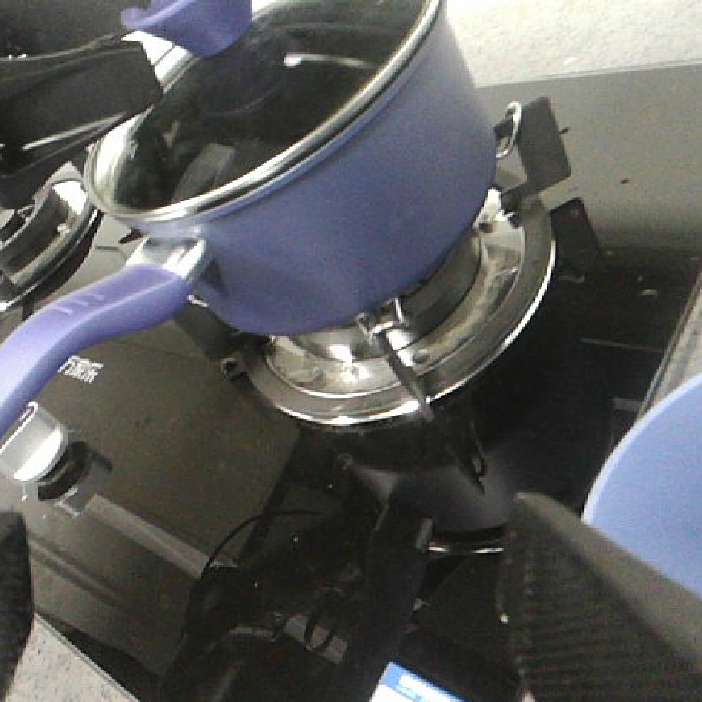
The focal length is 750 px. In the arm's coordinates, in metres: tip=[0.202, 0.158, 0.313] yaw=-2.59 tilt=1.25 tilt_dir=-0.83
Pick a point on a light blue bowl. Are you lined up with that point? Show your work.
Light blue bowl: pixel (672, 498)
Spot straight below the gripper: below the image
Offset right in the image ≈ 0.062 m
Offset up in the image ≈ 0.065 m
Image right, in the arm's axes = (cos(yaw), sin(yaw)) = (cos(-2.59), sin(-2.59)) = (-0.852, -0.524)
Image up, in the arm's axes = (-sin(yaw), cos(yaw)) = (0.524, -0.852)
Move = offset right · image right + offset up · image up = 0.062 · (-0.852, -0.524) + 0.065 · (0.524, -0.852) = (-0.019, -0.088) m
Goal = tip + move = (0.202, 0.158) + (-0.019, -0.088) = (0.183, 0.070) m
Distance to move = √((-0.019)² + (-0.088)²) = 0.090 m
Lined up (within 0.02 m)? 0.090 ≥ 0.02, so no
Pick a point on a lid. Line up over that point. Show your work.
Lid: pixel (249, 108)
Spot straight below the gripper: below the image
Offset right in the image ≈ -0.013 m
Offset up in the image ≈ 0.212 m
Image right, in the arm's axes = (cos(yaw), sin(yaw)) = (cos(-2.59), sin(-2.59)) = (-0.852, -0.524)
Image up, in the arm's axes = (-sin(yaw), cos(yaw)) = (0.524, -0.852)
Move = offset right · image right + offset up · image up = -0.013 · (-0.852, -0.524) + 0.212 · (0.524, -0.852) = (0.122, -0.174) m
Goal = tip + move = (0.202, 0.158) + (0.122, -0.174) = (0.324, -0.016) m
Distance to move = √(0.122² + (-0.174)²) = 0.213 m
Lined up already (within 0.02 m)? 0.213 ≥ 0.02, so no
